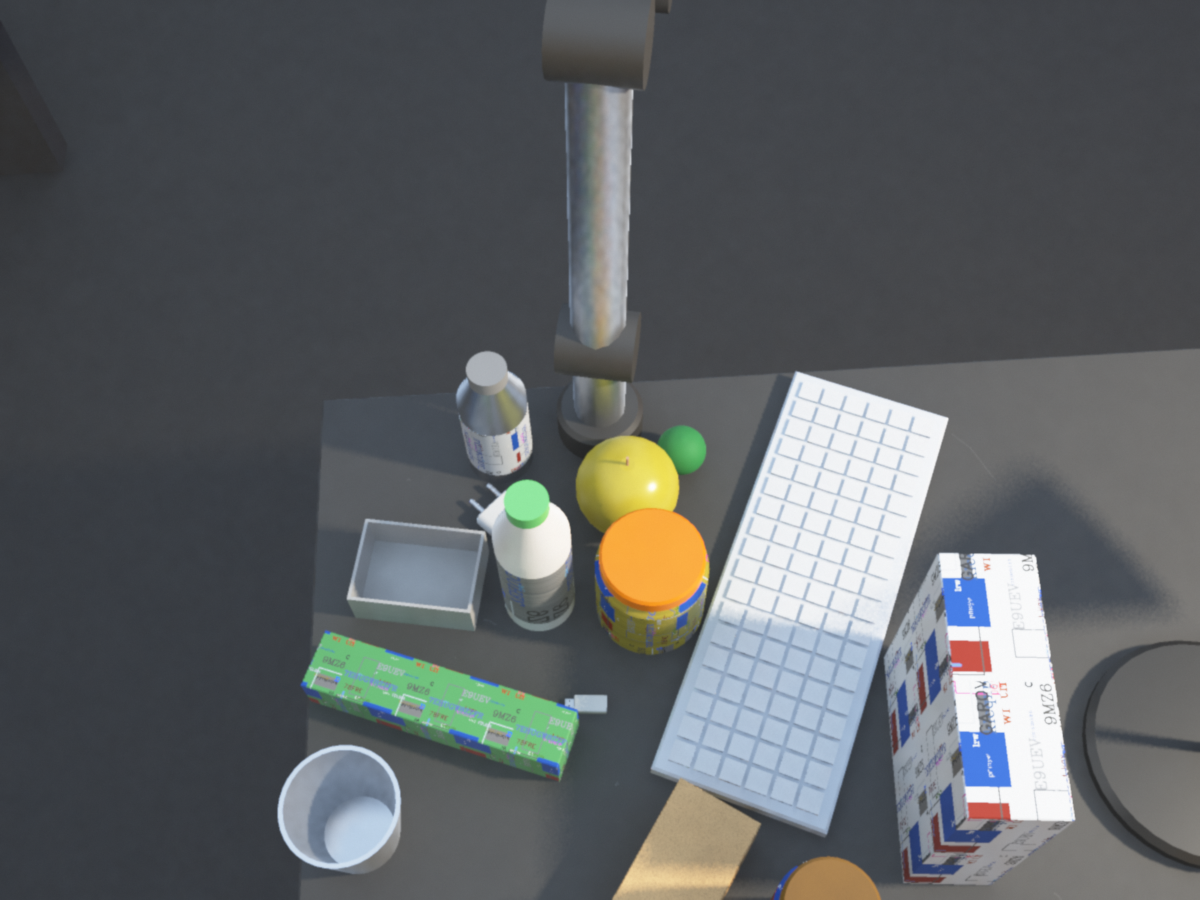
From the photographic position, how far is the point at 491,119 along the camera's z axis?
223.0 cm

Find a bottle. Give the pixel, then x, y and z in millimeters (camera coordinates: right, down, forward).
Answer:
(534, 558), at (-45, 74, 885)

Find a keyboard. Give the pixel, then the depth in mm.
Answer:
(803, 605), 985 mm

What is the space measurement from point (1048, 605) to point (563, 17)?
1.906 feet

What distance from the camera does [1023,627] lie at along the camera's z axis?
78.7cm

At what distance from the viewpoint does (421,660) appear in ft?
3.224

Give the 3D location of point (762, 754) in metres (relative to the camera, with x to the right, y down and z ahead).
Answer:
(0.116, 0.217, 0.927)

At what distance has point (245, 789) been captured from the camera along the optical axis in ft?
5.507

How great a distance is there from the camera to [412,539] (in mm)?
1017

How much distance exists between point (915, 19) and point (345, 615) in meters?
1.778

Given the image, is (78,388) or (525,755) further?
(78,388)

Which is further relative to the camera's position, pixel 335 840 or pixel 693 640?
pixel 693 640

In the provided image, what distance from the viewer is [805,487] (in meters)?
1.030

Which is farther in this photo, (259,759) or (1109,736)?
(259,759)

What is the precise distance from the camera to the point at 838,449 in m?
1.047

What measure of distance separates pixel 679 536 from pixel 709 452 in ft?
0.518

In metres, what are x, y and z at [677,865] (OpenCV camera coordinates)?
(0.051, 0.276, 0.863)

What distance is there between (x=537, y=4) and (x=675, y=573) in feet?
5.629

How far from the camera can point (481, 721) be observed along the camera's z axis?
0.920 m
